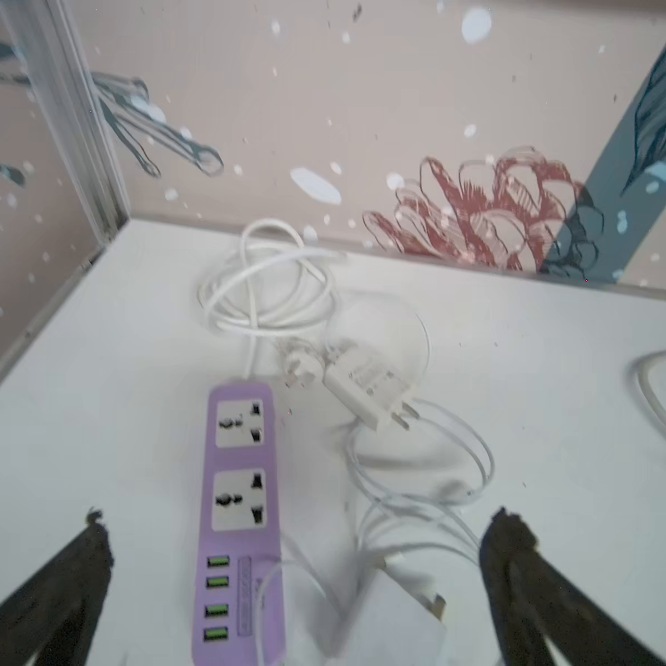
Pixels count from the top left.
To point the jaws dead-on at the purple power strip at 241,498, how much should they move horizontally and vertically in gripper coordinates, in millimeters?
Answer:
left by 31 millimeters, down by 110 millimeters
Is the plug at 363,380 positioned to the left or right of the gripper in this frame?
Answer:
right
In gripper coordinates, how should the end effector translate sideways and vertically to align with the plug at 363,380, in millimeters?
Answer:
right by 59 millimeters, down by 82 millimeters
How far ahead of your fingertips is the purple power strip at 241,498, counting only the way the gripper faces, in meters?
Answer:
0.105 meters
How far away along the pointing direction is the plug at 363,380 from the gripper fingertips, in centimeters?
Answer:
18.4 centimeters
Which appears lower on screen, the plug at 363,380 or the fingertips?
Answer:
the fingertips
